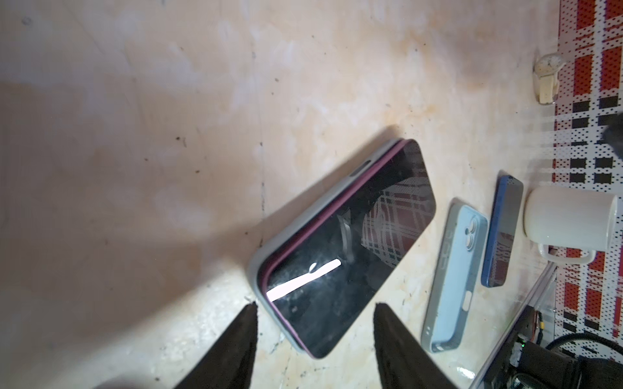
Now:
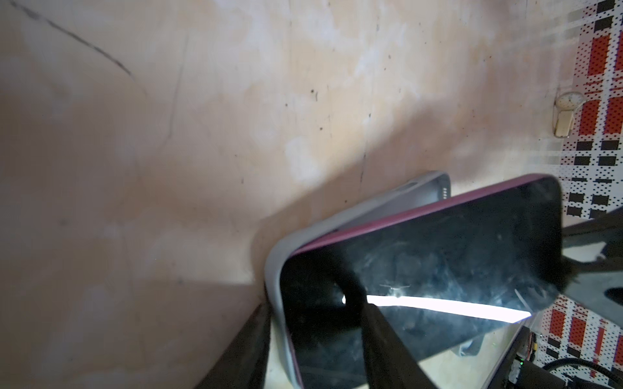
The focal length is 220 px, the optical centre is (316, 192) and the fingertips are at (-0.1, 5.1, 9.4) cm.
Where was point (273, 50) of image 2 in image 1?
[116, 111]
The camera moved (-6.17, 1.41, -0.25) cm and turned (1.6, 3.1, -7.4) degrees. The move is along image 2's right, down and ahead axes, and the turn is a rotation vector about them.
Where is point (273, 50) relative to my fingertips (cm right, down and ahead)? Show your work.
In image 1: (116, 111)
Lens distortion: small
Corrected for the turn = (116, 111) rotated by (-1.6, -3.1, 7.4) degrees = (108, 87)
Parallax in x = 108 − 273 = -165 px
Pixels from centre = 108 − 316 = -208 px
Depth = (focal length × move right − pixels from centre × move ahead) ÷ parallax = (220 × (-6.17) − (-208) × (-0.25)) ÷ (-165) = (-1357.4 − 52) ÷ (-165) = -1409.4 ÷ (-165) = 8.5 cm
Right of the camera ≈ -1.7 cm
Down from the camera ≈ -5.2 cm
Offset = (right, down, depth) − fingertips = (-1.7, -5.2, 8.5) − (-0.1, 5.1, 9.4) = (-1.6, -10.3, -0.9) cm
Would closing now pinch that exact spot? no
